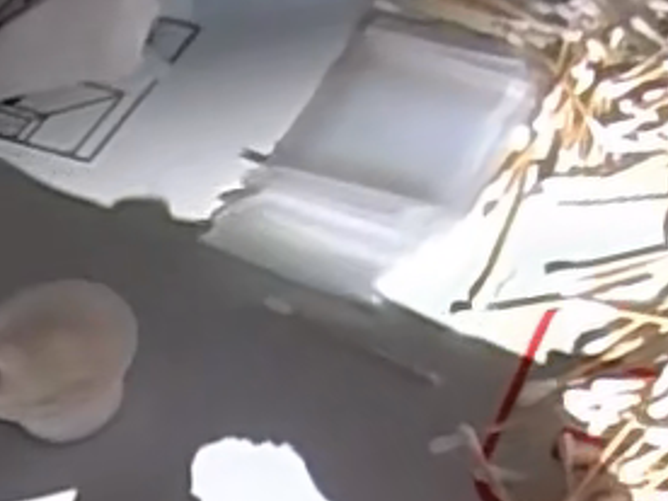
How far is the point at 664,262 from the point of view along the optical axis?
1.580 ft

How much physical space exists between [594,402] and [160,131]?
215 millimetres

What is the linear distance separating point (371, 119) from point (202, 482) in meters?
0.16

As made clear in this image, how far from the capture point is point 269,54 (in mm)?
577

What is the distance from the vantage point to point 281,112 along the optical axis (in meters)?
0.55

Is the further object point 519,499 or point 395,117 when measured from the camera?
point 395,117

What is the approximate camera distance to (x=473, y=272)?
0.48 metres

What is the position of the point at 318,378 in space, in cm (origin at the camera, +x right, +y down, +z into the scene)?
(-0.5, 4.3, 46.4)

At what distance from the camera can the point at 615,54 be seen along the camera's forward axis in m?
0.54

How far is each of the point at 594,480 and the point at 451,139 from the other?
155mm

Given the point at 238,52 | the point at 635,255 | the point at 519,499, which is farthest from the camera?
the point at 238,52

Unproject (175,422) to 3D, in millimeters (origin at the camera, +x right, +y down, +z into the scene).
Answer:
(-52, 56, 459)

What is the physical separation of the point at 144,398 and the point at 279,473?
0.06 metres

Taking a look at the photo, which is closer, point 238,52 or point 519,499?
point 519,499

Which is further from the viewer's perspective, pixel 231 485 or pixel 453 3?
pixel 453 3

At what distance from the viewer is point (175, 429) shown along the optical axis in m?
0.46

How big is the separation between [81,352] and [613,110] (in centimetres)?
22.1

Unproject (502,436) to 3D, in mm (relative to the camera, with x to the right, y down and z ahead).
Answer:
(54, 59, 438)

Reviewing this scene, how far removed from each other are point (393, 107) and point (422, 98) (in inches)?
0.48

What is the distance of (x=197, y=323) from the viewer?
48.6cm

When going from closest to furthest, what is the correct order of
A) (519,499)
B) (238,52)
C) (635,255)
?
(519,499)
(635,255)
(238,52)

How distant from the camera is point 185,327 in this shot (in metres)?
0.48

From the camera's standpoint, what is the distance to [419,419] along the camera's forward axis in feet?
1.47
